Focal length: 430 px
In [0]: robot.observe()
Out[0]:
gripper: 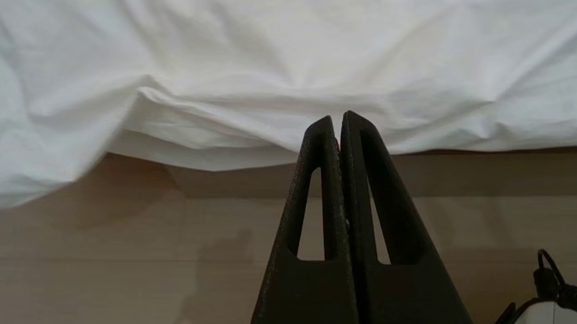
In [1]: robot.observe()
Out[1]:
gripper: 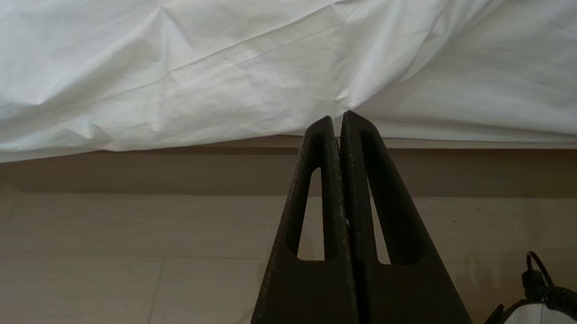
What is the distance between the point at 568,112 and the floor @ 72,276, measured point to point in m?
approx. 0.851 metres

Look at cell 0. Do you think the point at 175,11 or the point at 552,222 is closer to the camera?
the point at 175,11

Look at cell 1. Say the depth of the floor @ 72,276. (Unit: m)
approx. 0.834 metres

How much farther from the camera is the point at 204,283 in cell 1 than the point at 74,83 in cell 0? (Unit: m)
0.413 metres

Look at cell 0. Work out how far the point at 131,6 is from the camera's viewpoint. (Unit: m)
approx. 0.374 metres

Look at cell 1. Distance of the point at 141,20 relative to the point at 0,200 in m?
approx. 0.793 metres

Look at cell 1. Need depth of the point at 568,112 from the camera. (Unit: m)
approx. 0.462 metres

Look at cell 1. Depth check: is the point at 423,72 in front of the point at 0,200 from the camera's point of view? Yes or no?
yes

